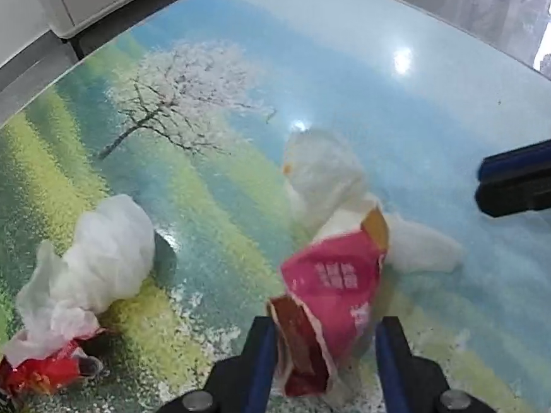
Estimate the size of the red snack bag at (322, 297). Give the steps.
Real size ≈ 5.9 cm
Edge pixels: (296, 394), (340, 234)
Size in pixels = √((340 − 296)² + (394 − 234)²) = 166 px
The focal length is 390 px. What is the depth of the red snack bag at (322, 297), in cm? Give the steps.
Distance = focal length × real size ÷ size in pixels = 390 × 5.9 ÷ 166 = 13.9 cm
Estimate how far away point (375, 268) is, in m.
0.138
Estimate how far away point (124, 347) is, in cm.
15.0
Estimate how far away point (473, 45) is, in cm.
24.7
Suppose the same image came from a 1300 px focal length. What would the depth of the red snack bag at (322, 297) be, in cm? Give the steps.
Distance = focal length × real size ÷ size in pixels = 1300 × 5.9 ÷ 166 = 46.2 cm
